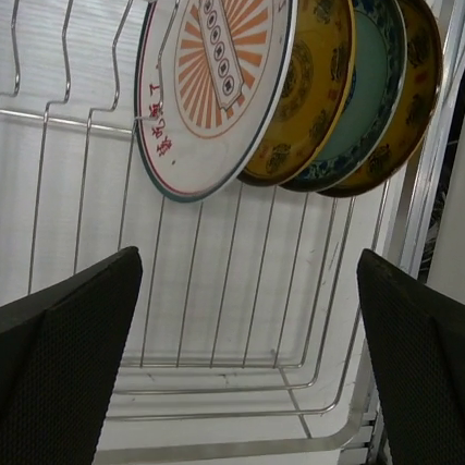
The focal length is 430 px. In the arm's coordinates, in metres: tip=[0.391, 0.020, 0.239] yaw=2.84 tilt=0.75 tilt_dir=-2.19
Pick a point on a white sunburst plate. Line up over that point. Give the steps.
White sunburst plate: pixel (217, 63)
Where the gripper would land: (185, 183)
Offset right in the image ≈ 0.011 m
Offset up in the image ≈ 0.083 m
Image right, in the arm's axes = (cos(yaw), sin(yaw)) = (cos(2.84), sin(2.84)) = (-0.955, 0.297)
Image up, in the arm's axes = (-sin(yaw), cos(yaw)) = (-0.297, -0.955)
Move = offset right * image right + offset up * image up = 0.011 * (-0.955, 0.297) + 0.083 * (-0.297, -0.955) = (-0.035, -0.076) m
Target = tip + move = (0.391, 0.020) + (-0.035, -0.076) = (0.356, -0.056) m
Distance to move = sqrt((-0.035)^2 + (-0.076)^2) = 0.084 m
Lined up before moving (within 0.02 m)? 0.084 >= 0.02, so no
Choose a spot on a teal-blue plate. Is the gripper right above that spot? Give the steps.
Teal-blue plate: pixel (372, 73)
Where the gripper would land: (185, 183)
Offset right in the image ≈ 0.108 m
Offset up in the image ≈ 0.081 m
Image right, in the arm's axes = (cos(yaw), sin(yaw)) = (cos(2.84), sin(2.84)) = (-0.955, 0.297)
Image up, in the arm's axes = (-sin(yaw), cos(yaw)) = (-0.297, -0.955)
Move = offset right * image right + offset up * image up = 0.108 * (-0.955, 0.297) + 0.081 * (-0.297, -0.955) = (-0.127, -0.045) m
Target = tip + move = (0.391, 0.020) + (-0.127, -0.045) = (0.264, -0.025) m
Distance to move = sqrt((-0.127)^2 + (-0.045)^2) = 0.135 m
Lined up (within 0.02 m)? 0.135 >= 0.02, so no
